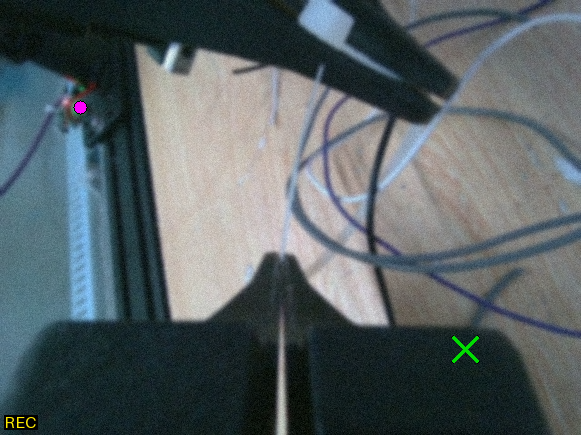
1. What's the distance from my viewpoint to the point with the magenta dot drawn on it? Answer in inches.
Maybe 15.3 inches.
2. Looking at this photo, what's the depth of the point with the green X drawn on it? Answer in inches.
Maybe 1.3 inches.
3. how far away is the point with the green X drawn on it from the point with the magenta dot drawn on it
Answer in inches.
About 18.0 inches.
